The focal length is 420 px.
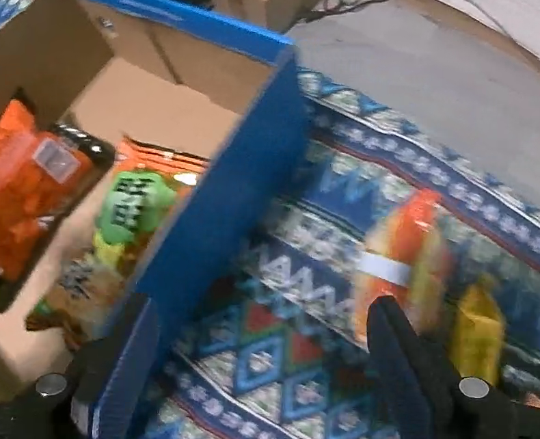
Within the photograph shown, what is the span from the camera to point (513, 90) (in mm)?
691

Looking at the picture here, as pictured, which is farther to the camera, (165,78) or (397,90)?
(397,90)

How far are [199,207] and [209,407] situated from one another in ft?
0.435

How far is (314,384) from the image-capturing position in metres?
0.250

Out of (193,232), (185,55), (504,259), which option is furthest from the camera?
(185,55)

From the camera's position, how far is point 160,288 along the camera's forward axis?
20.1 centimetres

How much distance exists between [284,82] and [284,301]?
5.18 inches

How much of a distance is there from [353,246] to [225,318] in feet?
0.309

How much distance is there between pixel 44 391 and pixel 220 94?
271 millimetres

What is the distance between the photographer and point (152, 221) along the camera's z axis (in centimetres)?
25.3

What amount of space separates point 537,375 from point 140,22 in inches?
14.46

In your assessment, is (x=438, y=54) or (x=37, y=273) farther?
(x=438, y=54)

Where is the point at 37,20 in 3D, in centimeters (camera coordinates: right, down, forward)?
(-18.9, -15.9, 27.6)

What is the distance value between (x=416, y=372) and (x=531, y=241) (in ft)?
0.735

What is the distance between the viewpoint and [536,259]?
0.246 m

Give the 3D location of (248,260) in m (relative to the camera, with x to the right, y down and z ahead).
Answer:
(-0.014, 0.028, 0.282)

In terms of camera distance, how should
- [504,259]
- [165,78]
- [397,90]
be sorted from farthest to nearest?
[397,90] → [165,78] → [504,259]

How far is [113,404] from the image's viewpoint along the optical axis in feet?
0.246

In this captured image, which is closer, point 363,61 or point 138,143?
point 138,143

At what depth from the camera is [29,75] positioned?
29.8 centimetres

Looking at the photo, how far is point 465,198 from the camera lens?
0.861 ft

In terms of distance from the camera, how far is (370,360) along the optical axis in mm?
253

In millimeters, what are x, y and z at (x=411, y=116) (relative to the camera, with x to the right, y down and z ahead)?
(255, -183, 713)
